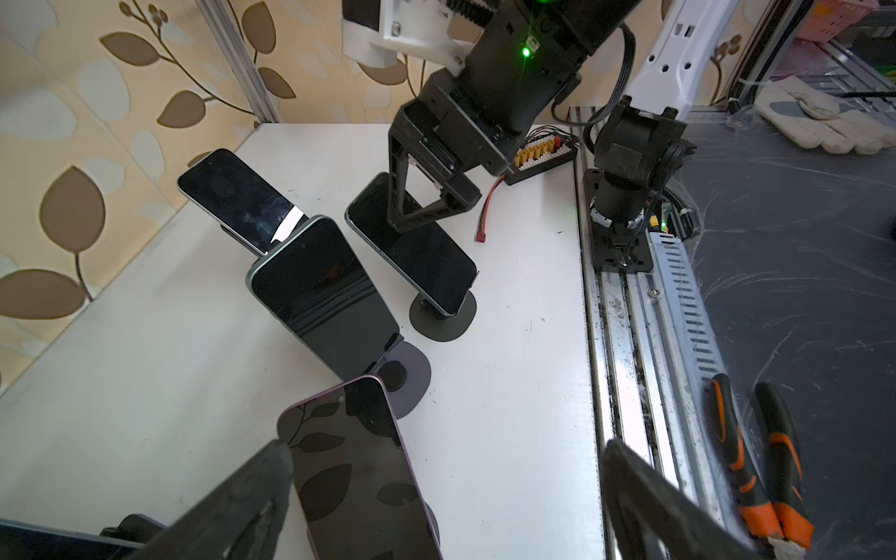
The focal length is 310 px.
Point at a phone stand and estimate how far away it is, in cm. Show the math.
Location: (440, 327)
Opposite edges: (410, 319), (474, 315)
Apparent size = sqrt((474 - 410)^2 + (319 - 315)^2) = 64 px
Real size: about 8.1 cm
Distance from the camera = focal length * real size / apparent size = 310 * 8.1 / 64 = 39.2 cm
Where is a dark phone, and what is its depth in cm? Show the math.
Location: (219, 183)
Opposite edges: (222, 223), (261, 178)
Apparent size = sqrt((261 - 222)^2 + (223 - 178)^2) = 60 px
Real size: about 6.8 cm
Distance from the camera = focal length * real size / apparent size = 310 * 6.8 / 60 = 35.1 cm
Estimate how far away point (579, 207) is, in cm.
47.8
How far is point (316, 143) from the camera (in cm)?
66.2
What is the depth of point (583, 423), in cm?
30.7
